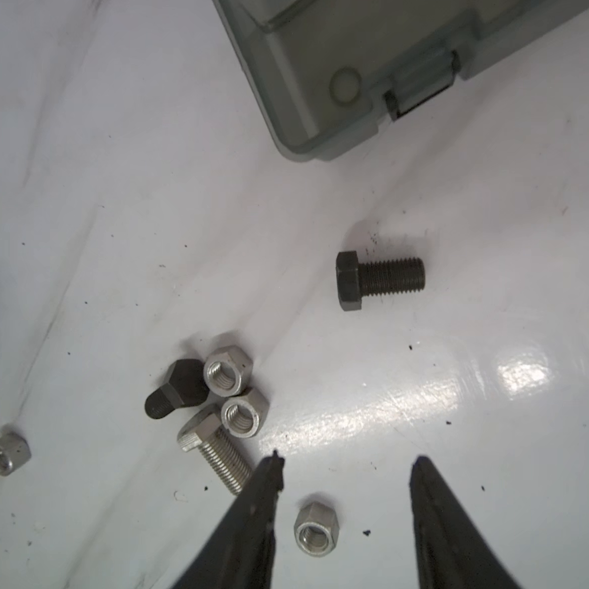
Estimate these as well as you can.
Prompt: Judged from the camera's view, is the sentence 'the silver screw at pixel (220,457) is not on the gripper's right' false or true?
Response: true

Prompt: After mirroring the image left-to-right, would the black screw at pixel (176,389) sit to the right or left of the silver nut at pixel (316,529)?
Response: right

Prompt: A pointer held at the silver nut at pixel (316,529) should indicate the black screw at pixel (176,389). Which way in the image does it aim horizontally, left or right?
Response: left

